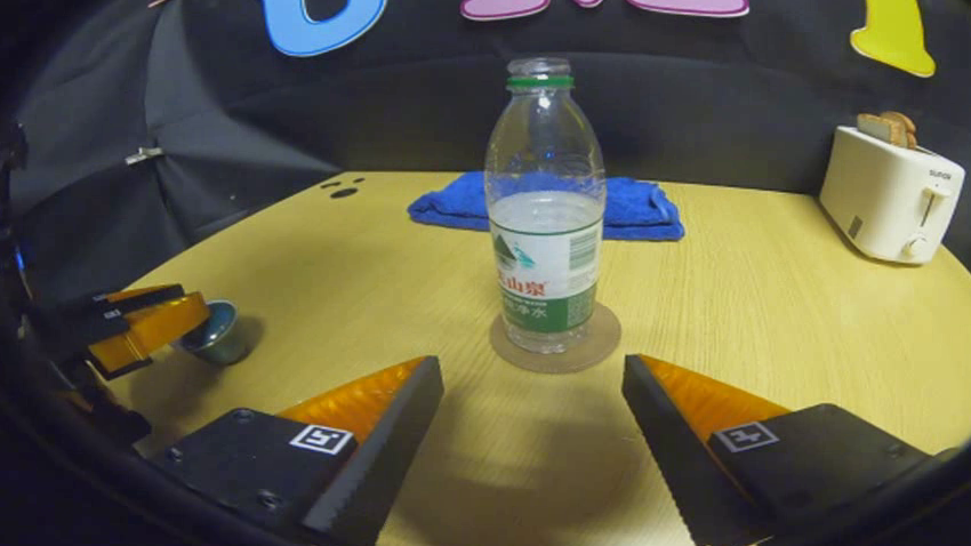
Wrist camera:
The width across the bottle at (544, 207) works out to 64 millimeters.
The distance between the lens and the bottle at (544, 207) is 180 millimeters.
